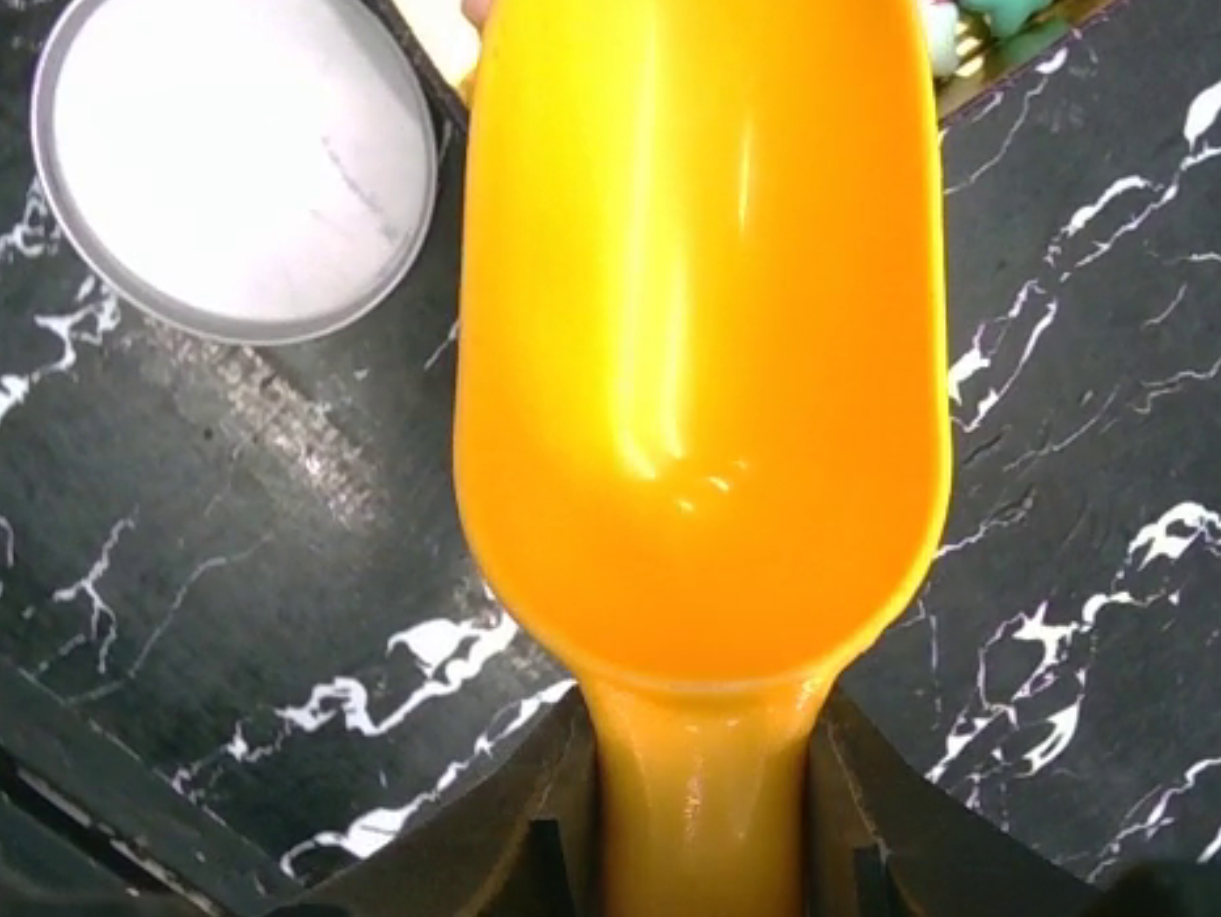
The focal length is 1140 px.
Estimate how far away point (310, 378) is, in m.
0.282
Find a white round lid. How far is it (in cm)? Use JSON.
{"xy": [234, 150], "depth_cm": 25.9}
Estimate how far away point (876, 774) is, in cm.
10.6
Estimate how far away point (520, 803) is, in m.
0.100
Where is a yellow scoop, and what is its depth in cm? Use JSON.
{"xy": [698, 381], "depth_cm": 14.1}
